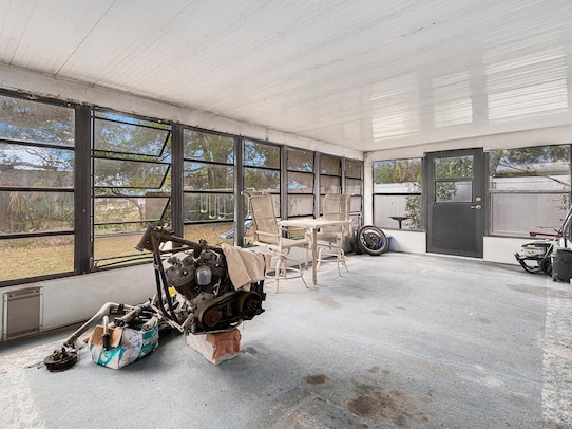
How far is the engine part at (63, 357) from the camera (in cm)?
212.7
